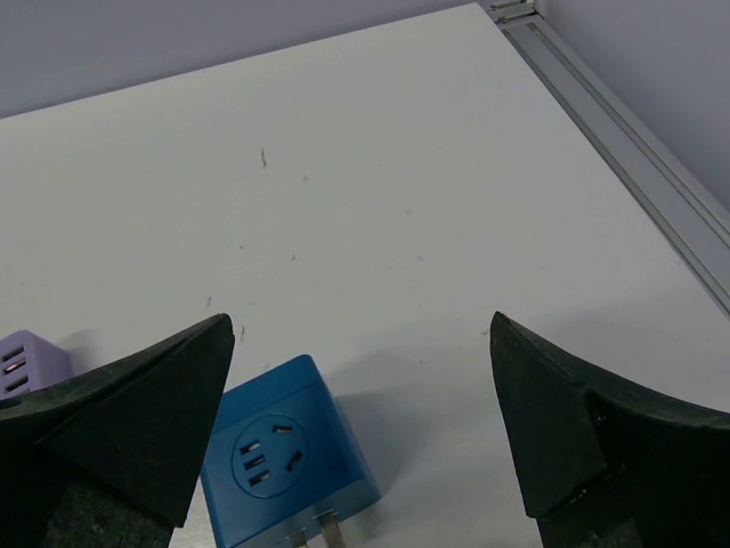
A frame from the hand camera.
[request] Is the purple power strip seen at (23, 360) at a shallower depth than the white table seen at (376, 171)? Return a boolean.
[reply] True
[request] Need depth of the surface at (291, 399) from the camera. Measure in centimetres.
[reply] Roughly 19 cm.
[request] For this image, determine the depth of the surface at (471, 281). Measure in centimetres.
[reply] Roughly 28 cm.
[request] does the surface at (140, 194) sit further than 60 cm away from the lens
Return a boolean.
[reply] False
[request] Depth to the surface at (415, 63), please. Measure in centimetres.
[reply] Roughly 42 cm.
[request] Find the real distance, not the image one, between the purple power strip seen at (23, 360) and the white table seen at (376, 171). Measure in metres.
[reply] Roughly 0.25 m.
